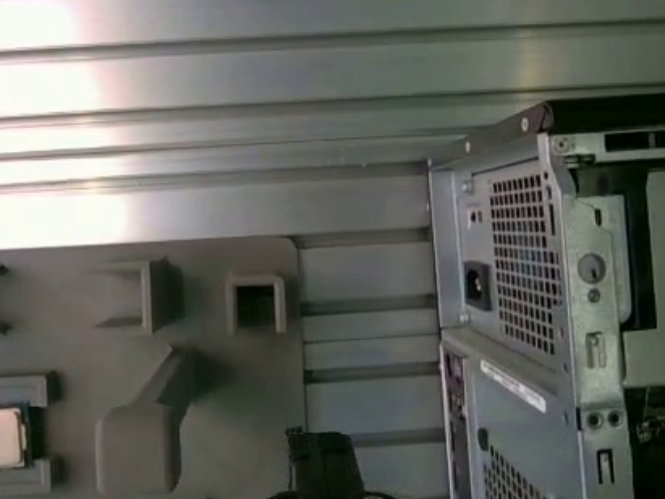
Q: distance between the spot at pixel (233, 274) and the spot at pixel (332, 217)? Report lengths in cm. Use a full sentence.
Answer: The real-world distance between the spot at pixel (233, 274) and the spot at pixel (332, 217) is approximately 6.7 centimeters.
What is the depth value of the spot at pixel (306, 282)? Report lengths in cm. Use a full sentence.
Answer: The camera sees the spot at pixel (306, 282) at a depth of 38.1 centimeters.
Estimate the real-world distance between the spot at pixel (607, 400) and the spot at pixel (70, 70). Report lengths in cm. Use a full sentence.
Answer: In the real scene, the spot at pixel (607, 400) and the spot at pixel (70, 70) are separated by 32.4 centimeters, point to point.
